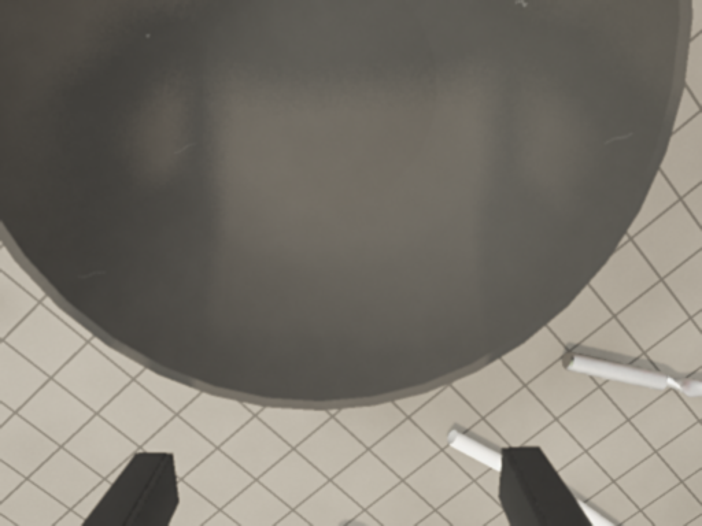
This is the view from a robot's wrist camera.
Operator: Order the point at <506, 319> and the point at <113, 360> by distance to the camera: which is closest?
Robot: The point at <506, 319>
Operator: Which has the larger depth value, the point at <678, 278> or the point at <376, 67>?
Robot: The point at <678, 278>
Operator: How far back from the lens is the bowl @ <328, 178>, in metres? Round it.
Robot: ~0.15 metres
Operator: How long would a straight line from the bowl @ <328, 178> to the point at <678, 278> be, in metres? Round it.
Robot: ~0.13 metres
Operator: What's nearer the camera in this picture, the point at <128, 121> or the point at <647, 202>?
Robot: The point at <128, 121>
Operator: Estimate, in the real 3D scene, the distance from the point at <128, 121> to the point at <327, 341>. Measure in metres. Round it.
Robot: ~0.09 metres
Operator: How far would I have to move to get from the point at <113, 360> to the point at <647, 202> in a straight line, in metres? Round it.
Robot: ~0.20 metres
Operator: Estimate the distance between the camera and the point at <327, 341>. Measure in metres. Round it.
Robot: ~0.14 metres
